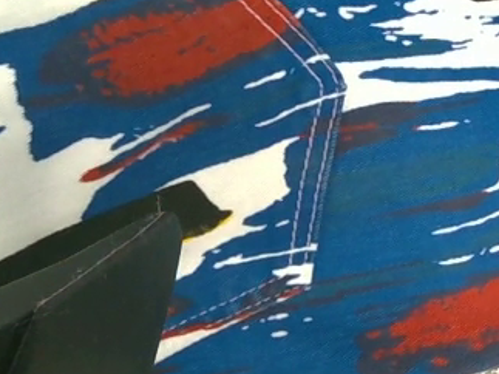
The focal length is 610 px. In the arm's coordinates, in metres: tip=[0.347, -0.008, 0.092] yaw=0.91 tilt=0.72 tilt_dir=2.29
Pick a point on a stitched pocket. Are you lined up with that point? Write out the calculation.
Stitched pocket: at (170, 57)
Where the gripper would land if lowered vertically: (308, 175)
Gap right in the picture ≈ -0.044 m
Gap up in the picture ≈ 0.040 m
Picture right, in the arm's axes = (cos(yaw), sin(yaw)) = (cos(0.91), sin(0.91)) = (0.614, 0.790)
Picture up, in the arm's axes = (-sin(yaw), cos(yaw)) = (-0.790, 0.614)
Move = gap right × picture right + gap up × picture up = -0.044 × (0.614, 0.790) + 0.040 × (-0.790, 0.614) = (-0.059, -0.010) m
Target = tip + move = (0.347, -0.008) + (-0.059, -0.010) = (0.288, -0.018) m
Length of the move = √((-0.059)² + (-0.010)²) = 0.060 m
Lined up (within 0.02 m)? 0.060 ≥ 0.02, so no
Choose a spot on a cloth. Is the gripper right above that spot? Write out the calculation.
Cloth: at (478, 57)
Where the gripper would land if lowered vertically: (308, 175)
Gap right in the picture ≈ 0.059 m
Gap up in the picture ≈ 0.041 m
Picture right, in the arm's axes = (cos(yaw), sin(yaw)) = (cos(0.91), sin(0.91)) = (0.614, 0.790)
Picture up, in the arm's axes = (-sin(yaw), cos(yaw)) = (-0.790, 0.614)
Move = gap right × picture right + gap up × picture up = 0.059 × (0.614, 0.790) + 0.041 × (-0.790, 0.614) = (0.004, 0.072) m
Target = tip + move = (0.347, -0.008) + (0.004, 0.072) = (0.351, 0.064) m
Length of the move = √(0.004² + 0.072²) = 0.072 m
Lined up (within 0.02 m)? 0.072 ≥ 0.02, so no
